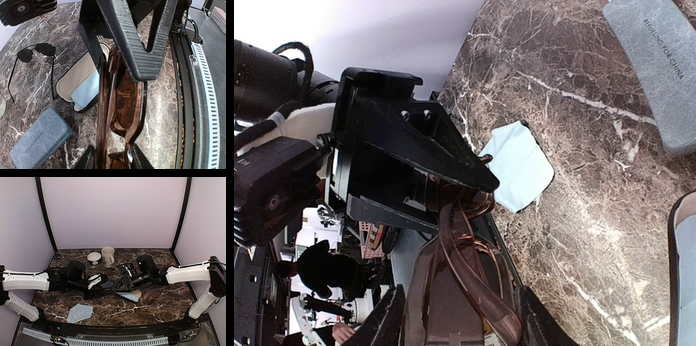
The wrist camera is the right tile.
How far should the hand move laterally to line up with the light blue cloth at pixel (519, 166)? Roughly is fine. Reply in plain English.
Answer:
Should be 8 cm to the right.
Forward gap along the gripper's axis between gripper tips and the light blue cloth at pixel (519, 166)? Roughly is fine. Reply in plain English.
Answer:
Roughly 23 cm ahead of the tips.
